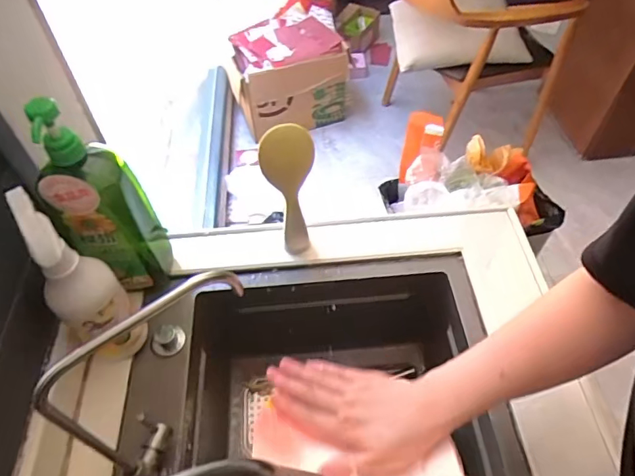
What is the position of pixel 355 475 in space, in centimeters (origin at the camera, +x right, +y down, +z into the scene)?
(3.6, 22.0, 44.2)

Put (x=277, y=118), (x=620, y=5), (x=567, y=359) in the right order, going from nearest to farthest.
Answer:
1. (x=567, y=359)
2. (x=620, y=5)
3. (x=277, y=118)

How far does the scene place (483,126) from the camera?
2150 mm

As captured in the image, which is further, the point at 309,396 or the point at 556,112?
the point at 556,112

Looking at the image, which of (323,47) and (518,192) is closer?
(518,192)

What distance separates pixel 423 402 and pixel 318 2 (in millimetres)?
1986

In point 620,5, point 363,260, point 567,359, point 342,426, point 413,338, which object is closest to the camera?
point 567,359

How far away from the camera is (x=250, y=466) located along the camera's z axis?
0.733ft

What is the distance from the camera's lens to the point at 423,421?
441 mm

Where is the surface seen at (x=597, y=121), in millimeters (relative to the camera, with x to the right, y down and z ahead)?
(1049, -435, 1783)

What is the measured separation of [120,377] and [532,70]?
158.0cm

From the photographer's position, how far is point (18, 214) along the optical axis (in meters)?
0.450

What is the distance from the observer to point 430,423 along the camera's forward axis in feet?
1.439

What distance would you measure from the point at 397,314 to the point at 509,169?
0.330 m

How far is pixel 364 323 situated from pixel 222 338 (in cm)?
21.7

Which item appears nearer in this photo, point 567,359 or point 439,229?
point 567,359

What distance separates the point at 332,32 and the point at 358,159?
52.5 centimetres

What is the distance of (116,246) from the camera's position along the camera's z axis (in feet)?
1.849

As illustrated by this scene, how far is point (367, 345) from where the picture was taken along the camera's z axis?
79.1cm

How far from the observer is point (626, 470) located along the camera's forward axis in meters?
0.369

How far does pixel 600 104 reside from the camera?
1693 millimetres

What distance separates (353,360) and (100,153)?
51.0 centimetres

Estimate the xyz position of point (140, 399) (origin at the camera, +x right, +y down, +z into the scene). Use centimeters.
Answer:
(-22.1, 20.1, 59.2)
